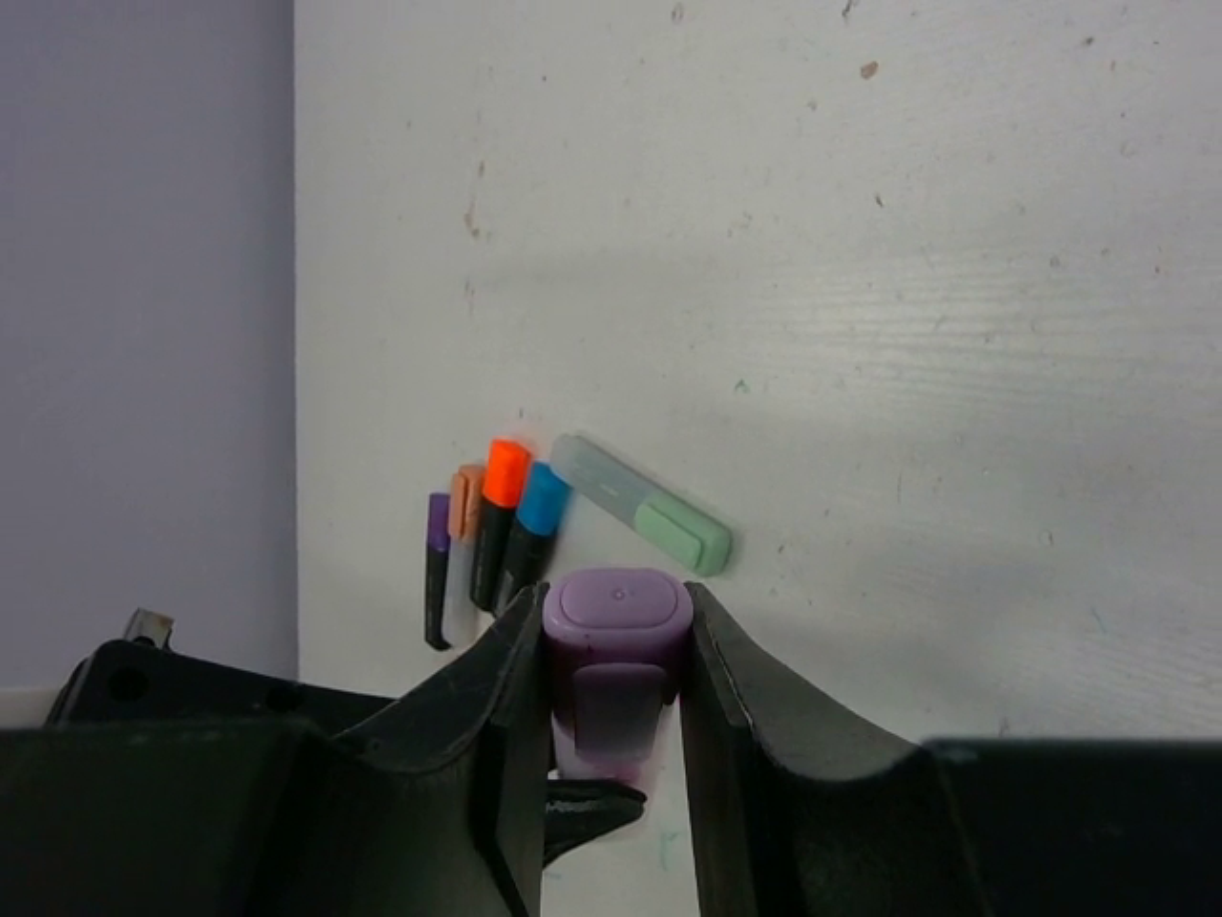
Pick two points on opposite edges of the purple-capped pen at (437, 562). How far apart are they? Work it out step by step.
Physical size ≈ 10.5 cm
Opposite edges: (437, 493), (437, 650)
Size in the image = 650 - 493 = 157 px
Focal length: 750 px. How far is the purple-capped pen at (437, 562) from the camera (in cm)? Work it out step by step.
Distance from the camera = focal length × physical size / size in the image = 750 × 10.5 / 157 = 50.2 cm
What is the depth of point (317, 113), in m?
0.619
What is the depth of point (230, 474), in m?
0.700
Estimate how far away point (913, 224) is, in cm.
25.7
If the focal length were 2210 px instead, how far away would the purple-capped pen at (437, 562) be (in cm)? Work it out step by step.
Distance from the camera = focal length × physical size / size in the image = 2210 × 10.5 / 157 = 147.8 cm
